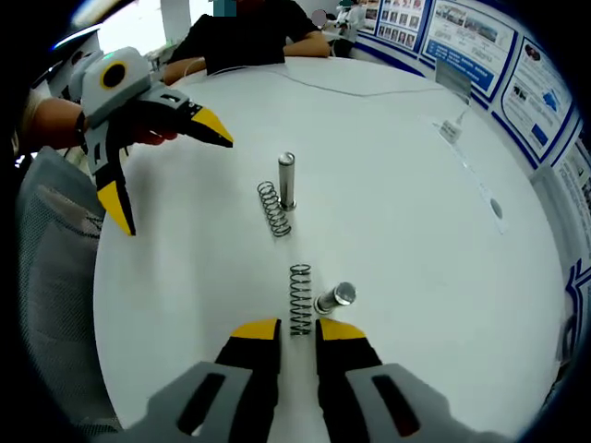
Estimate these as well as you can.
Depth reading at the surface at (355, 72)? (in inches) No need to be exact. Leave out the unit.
16
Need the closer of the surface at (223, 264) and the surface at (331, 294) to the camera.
surface at (331, 294)
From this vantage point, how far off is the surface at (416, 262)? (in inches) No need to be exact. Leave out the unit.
6
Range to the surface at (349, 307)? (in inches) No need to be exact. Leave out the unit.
5
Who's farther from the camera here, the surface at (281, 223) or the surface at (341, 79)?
surface at (341, 79)
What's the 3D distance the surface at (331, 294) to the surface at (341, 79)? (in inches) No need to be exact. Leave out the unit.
18
